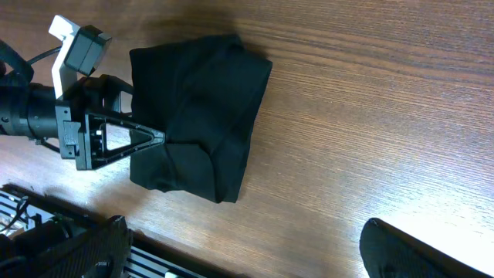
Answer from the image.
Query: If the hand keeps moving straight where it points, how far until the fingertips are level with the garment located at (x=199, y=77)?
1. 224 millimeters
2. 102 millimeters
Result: 1. 224 millimeters
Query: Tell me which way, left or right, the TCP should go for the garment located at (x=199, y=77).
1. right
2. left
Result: 2. left
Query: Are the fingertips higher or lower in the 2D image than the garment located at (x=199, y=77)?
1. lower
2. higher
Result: 1. lower
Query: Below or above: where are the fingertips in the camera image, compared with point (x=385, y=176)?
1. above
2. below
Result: 2. below
